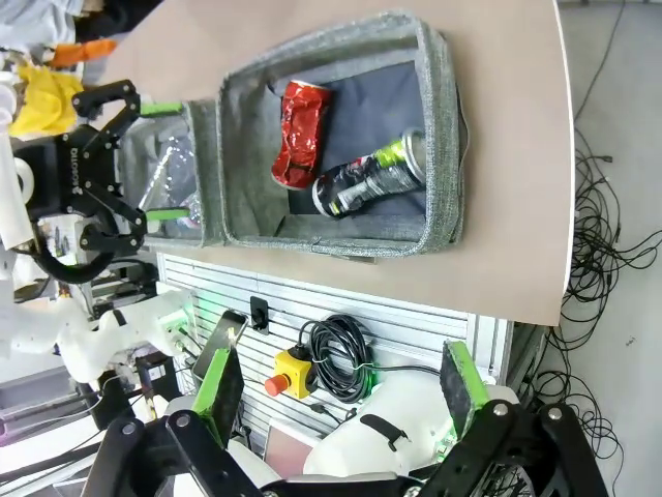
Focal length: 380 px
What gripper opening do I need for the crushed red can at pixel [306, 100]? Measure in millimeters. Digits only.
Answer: 46
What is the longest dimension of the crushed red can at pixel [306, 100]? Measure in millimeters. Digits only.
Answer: 122
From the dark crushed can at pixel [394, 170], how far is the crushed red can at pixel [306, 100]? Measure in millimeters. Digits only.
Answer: 134
